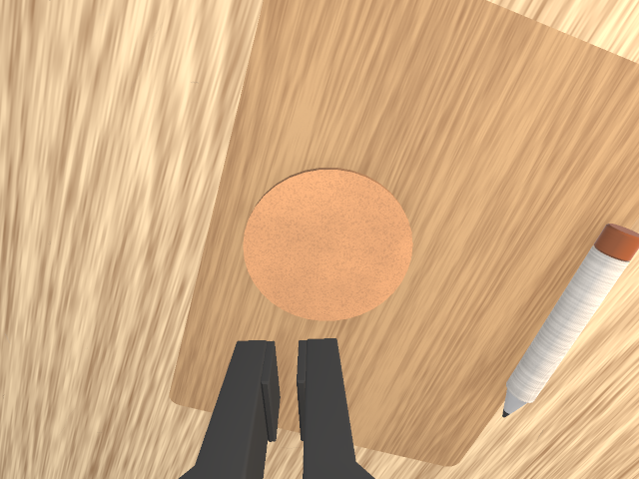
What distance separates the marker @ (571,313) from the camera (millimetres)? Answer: 224 mm
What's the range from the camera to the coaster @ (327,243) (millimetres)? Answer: 218 mm
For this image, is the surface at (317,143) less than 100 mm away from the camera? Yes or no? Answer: no
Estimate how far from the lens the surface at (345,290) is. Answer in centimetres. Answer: 23.1 cm
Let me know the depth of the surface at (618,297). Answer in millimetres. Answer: 240 mm
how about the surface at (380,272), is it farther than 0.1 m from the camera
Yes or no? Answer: yes
